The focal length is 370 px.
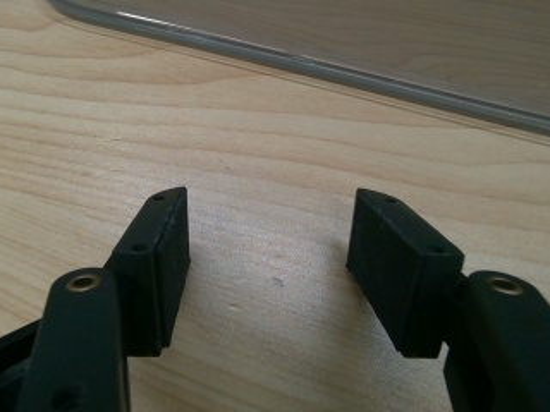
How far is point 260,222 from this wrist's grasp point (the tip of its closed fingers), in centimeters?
0.6

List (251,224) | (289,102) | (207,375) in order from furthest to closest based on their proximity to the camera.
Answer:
(289,102) > (251,224) > (207,375)

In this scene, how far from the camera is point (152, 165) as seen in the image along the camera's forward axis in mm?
124

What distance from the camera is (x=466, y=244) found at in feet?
0.397

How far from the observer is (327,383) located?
9.7 centimetres

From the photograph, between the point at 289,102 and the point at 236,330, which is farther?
the point at 289,102

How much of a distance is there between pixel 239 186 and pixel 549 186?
4.12 inches

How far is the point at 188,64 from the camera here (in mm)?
149

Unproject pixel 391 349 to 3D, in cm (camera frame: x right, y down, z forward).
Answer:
(3.1, 3.8, 10.3)

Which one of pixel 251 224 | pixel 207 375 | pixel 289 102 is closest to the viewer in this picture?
pixel 207 375

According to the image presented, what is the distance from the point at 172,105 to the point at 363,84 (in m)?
0.075

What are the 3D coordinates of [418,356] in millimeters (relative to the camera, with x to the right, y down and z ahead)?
(28, 30, 77)

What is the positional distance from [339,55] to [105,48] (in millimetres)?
98

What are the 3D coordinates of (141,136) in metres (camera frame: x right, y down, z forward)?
(-0.048, -0.025, 0.130)

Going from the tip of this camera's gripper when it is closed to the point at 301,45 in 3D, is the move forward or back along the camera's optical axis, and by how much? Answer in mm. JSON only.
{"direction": "forward", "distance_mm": 47}

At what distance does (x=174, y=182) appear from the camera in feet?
0.400

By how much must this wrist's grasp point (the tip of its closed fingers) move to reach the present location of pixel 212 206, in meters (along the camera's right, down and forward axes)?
(-0.018, -0.006, 0.007)

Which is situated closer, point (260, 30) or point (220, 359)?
point (220, 359)

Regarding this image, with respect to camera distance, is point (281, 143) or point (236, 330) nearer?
point (236, 330)

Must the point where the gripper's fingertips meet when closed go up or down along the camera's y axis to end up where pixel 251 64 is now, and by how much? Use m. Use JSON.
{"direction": "up", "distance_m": 0.064}

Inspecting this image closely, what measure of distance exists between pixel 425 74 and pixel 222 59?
0.083 m

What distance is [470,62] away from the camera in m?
0.164

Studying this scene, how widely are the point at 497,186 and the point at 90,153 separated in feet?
0.458

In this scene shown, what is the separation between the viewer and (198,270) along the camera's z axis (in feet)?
0.356

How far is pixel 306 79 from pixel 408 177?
55mm

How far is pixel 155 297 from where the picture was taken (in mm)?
68

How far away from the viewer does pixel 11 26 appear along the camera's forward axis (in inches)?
6.05
